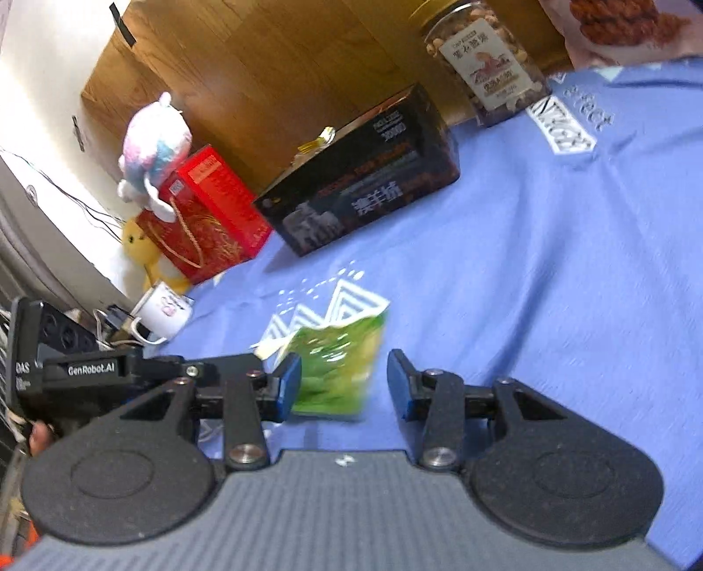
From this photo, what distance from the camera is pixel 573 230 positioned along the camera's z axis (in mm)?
128

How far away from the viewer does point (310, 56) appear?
14.43 inches

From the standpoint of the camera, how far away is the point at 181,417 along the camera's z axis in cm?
6.7

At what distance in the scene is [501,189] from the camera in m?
0.191

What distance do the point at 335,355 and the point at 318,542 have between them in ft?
0.516

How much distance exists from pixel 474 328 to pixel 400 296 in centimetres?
6.0

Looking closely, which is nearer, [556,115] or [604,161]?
[604,161]

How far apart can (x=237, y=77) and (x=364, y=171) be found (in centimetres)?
31.5

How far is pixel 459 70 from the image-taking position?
0.867 ft

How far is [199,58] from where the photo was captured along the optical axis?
1.280 feet

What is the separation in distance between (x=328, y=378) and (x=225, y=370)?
59 mm

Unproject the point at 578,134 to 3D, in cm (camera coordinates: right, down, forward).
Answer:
(16.1, -10.3, 16.5)

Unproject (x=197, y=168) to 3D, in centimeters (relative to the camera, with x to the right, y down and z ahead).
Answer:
(-22.9, -18.1, 45.3)

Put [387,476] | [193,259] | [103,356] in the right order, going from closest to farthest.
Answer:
[387,476] → [103,356] → [193,259]

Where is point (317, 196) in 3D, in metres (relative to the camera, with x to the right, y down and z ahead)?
(-0.025, -0.083, 0.299)

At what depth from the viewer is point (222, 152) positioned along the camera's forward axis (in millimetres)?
517

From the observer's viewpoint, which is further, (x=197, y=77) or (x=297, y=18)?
(x=197, y=77)

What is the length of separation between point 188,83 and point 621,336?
611 millimetres

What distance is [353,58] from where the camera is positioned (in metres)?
0.358

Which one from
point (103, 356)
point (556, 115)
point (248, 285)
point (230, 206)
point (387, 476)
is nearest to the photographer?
point (387, 476)

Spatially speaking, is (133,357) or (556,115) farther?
(556,115)

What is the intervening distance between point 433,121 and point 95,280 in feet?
2.943

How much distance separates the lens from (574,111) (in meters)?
0.184
